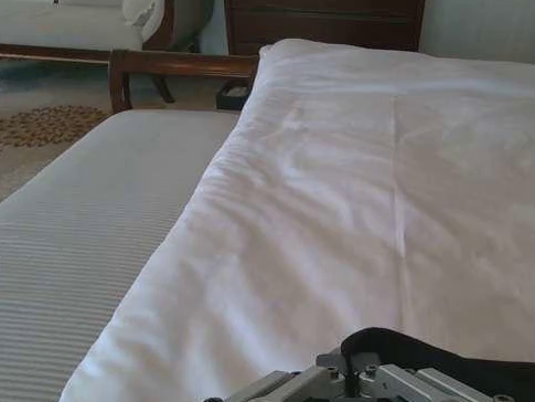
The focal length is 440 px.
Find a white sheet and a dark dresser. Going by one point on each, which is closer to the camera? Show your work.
White sheet: pixel (477, 208), depth ≈ 58.2 cm
Dark dresser: pixel (366, 18), depth ≈ 245.5 cm
Depths: 58.2 < 245.5
Closer to the camera: white sheet
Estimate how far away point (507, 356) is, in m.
0.385
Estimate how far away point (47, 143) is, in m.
2.119
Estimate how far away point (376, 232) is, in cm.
53.2
